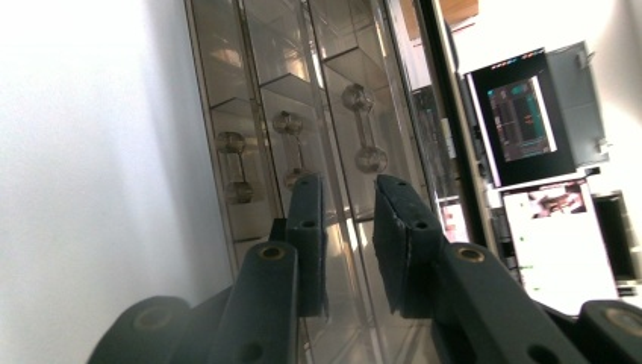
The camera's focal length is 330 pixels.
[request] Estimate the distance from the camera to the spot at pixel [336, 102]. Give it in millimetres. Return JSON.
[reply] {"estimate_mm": 130}
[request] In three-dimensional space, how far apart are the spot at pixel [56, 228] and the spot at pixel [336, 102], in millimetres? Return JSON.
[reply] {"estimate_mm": 108}
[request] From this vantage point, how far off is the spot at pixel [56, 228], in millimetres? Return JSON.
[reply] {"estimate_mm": 109}
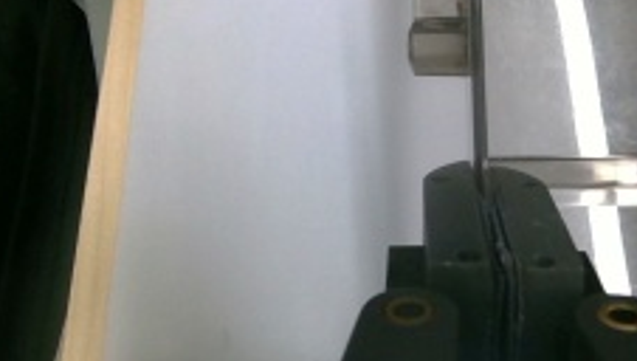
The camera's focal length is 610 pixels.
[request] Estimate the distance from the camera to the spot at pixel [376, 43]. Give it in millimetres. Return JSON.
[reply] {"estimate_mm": 209}
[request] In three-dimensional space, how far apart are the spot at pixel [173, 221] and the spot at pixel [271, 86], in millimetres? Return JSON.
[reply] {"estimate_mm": 54}
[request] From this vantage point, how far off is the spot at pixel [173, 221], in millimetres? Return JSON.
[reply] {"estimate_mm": 205}
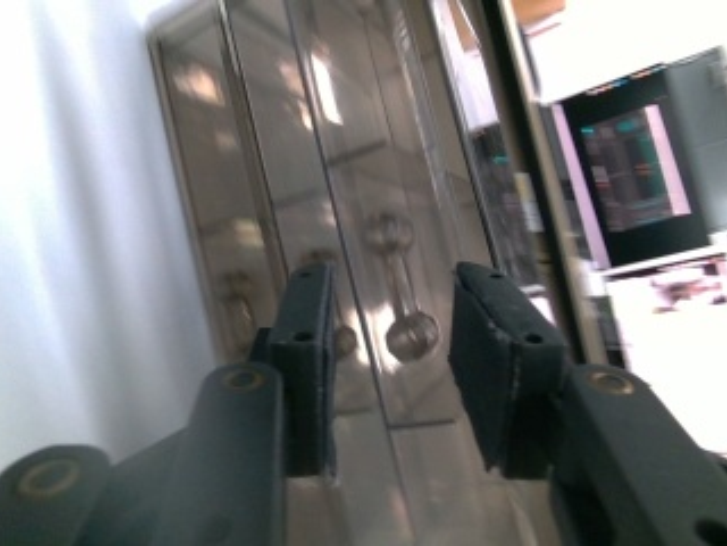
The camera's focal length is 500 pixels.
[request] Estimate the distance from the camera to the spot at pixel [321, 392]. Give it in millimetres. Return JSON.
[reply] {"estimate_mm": 74}
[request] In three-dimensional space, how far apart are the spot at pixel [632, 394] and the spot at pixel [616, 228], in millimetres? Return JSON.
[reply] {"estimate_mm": 1923}
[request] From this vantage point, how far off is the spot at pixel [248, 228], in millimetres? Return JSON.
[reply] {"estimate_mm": 172}
